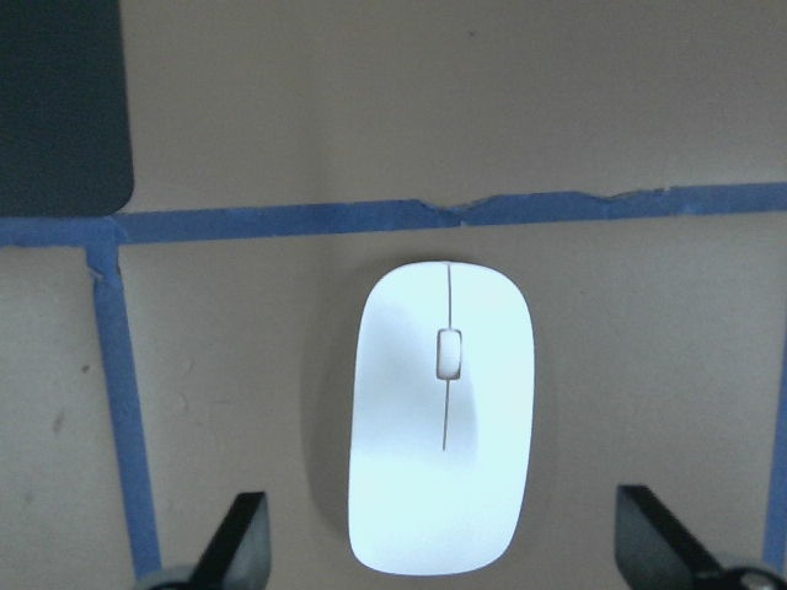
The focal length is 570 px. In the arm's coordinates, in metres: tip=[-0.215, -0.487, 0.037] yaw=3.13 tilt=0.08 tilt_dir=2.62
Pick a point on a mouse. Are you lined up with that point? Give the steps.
Mouse: at (443, 449)
Spot straight below the gripper: (422, 446)
Gap right in the picture ≈ 0.007 m
Gap up in the picture ≈ -0.001 m
Picture right, in the arm's axes = (cos(yaw), sin(yaw)) = (cos(3.13), sin(3.13)) = (-1.000, 0.012)
Picture up, in the arm's axes = (-sin(yaw), cos(yaw)) = (-0.012, -1.000)
Move = gap right * picture right + gap up * picture up = 0.007 * (-1.000, 0.012) + (-0.001) * (-0.012, -1.000) = (-0.007, 0.001) m
New position = tip + move = (-0.215, -0.487) + (-0.007, 0.001) = (-0.222, -0.486) m
Distance to move = sqrt((-0.007)^2 + 0.001^2) = 0.007 m
Lined up (within 0.02 m)? 0.007 < 0.02, so yes
